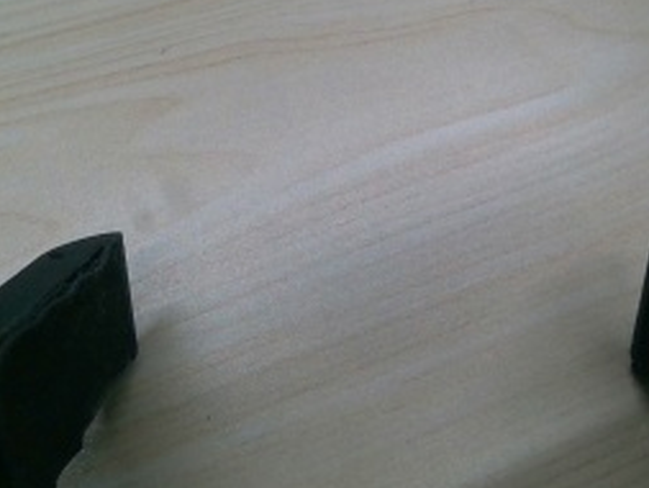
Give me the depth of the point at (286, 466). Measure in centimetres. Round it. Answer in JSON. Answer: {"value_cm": 9}
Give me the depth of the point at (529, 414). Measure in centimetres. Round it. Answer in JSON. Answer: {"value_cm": 9}
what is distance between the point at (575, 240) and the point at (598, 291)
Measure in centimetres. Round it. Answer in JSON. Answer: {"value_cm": 1}
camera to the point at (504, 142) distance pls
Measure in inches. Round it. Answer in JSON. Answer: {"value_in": 5}
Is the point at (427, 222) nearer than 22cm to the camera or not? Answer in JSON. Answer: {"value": true}
